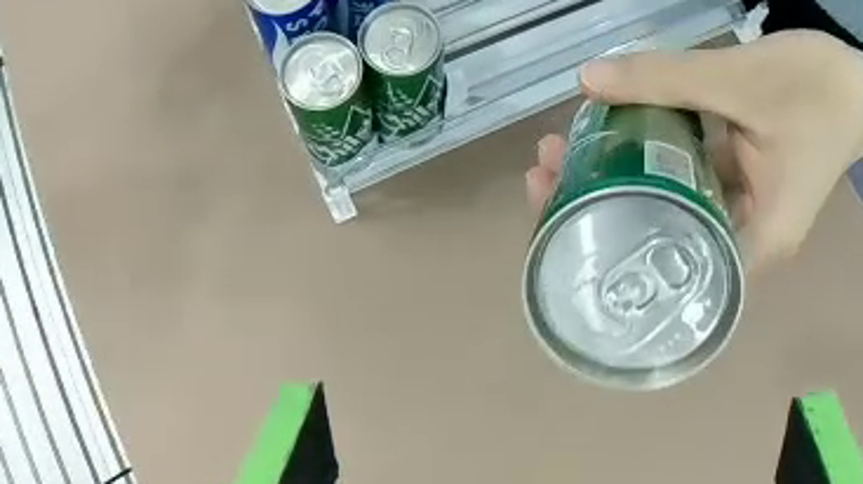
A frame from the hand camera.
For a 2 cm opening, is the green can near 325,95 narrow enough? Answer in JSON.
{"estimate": false}

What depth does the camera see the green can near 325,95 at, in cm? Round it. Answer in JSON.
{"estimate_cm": 50}

